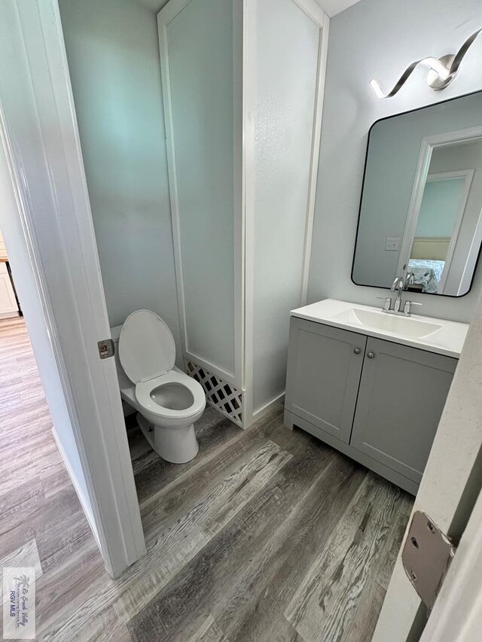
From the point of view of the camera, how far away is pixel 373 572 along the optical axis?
1.08 m

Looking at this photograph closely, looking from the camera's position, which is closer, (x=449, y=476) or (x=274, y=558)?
(x=449, y=476)

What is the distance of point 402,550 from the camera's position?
349 mm

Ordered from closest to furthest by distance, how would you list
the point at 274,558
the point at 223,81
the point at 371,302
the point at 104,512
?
1. the point at 104,512
2. the point at 274,558
3. the point at 223,81
4. the point at 371,302

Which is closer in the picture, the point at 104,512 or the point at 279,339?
the point at 104,512

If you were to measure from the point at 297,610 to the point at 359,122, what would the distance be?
2409mm

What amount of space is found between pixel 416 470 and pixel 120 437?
1.38 meters

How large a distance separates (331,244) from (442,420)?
1.77m

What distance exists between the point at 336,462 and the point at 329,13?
2.66 metres

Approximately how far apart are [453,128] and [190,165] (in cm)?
143

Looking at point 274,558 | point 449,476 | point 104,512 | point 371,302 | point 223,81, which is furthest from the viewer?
point 371,302

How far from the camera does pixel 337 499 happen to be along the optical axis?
137 centimetres

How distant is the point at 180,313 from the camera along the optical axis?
2143mm

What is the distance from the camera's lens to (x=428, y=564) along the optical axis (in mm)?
298

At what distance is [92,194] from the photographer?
155cm

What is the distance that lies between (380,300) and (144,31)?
2.16 metres

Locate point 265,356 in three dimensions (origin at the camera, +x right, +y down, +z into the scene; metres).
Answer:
(0.17, 0.25, 1.87)

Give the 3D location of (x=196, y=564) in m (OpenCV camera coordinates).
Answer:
(-0.19, 1.03, 1.11)

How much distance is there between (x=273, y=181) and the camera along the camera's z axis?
155cm

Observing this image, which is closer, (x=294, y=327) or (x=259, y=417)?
(x=294, y=327)

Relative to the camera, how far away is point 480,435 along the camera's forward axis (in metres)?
0.25

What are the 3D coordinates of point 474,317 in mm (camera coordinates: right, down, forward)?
(207, -3, 233)

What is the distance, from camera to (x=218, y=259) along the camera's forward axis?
1.68m
